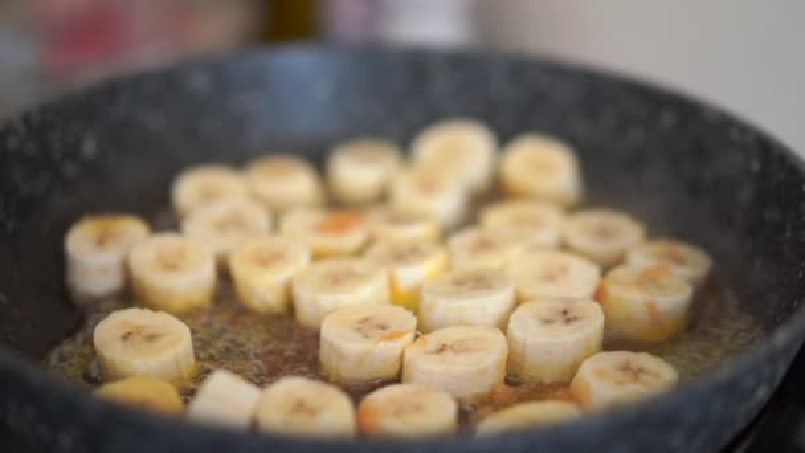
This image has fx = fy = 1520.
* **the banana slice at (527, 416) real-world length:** 3.0 cm
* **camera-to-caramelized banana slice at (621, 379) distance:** 45.2 cm
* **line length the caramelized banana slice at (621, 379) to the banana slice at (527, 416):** 3.7 cm
